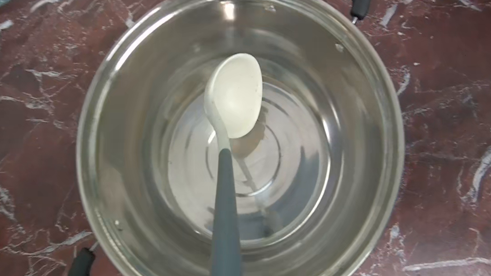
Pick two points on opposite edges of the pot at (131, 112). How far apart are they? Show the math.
Physical span ≈ 25.8 cm
Opposite edges: (77, 137), (403, 154)
Apparent span = √((403 − 77)² + (154 − 137)²) = 326 px
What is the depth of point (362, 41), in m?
0.246
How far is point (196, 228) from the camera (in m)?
0.333
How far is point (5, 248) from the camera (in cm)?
36.7
